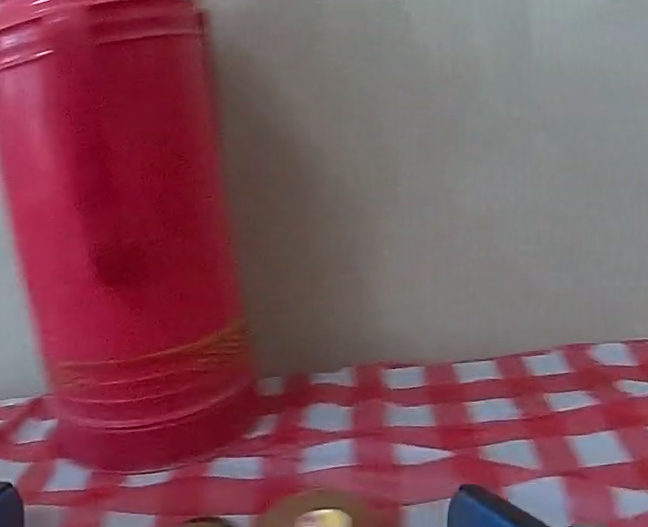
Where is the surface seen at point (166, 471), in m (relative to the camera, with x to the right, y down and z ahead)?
(-0.096, 0.128, 0.383)

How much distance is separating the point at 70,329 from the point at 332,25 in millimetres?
288

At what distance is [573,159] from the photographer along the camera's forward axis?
489 millimetres

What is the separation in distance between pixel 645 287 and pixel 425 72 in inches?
9.96

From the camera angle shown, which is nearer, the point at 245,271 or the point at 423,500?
the point at 423,500

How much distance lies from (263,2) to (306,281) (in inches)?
8.64

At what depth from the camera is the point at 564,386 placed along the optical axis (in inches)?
17.21

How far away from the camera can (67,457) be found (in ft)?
1.331

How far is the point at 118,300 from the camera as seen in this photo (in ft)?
1.191

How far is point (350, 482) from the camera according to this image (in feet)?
1.143

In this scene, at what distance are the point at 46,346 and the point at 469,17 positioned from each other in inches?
15.08

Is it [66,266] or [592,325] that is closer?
[66,266]

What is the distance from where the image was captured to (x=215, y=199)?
404 millimetres

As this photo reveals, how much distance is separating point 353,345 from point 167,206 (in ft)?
0.721

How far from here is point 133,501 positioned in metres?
0.352

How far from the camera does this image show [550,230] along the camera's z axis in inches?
19.77

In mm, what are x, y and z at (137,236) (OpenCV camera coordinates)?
(-102, -16, 353)

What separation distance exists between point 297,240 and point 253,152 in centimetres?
7.5

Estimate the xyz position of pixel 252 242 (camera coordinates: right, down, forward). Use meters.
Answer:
(-0.055, -0.016, 0.512)

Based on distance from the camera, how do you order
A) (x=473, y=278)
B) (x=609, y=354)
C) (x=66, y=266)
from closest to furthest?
(x=66, y=266), (x=609, y=354), (x=473, y=278)

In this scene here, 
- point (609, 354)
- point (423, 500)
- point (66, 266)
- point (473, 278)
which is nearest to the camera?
point (423, 500)

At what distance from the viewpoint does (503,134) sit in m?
0.487
